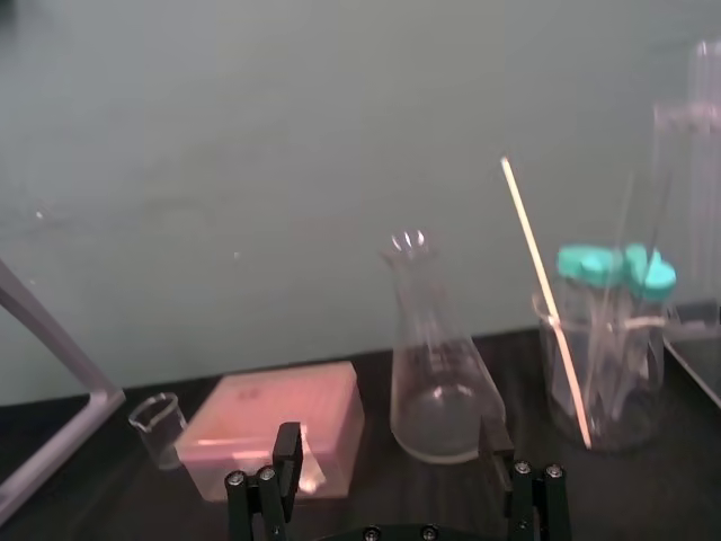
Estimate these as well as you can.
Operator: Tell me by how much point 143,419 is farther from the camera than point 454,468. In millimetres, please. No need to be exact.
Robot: About 76 mm.
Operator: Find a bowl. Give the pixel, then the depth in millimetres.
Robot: No bowl in this image.
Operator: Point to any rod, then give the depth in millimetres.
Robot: 539,265, 298 mm
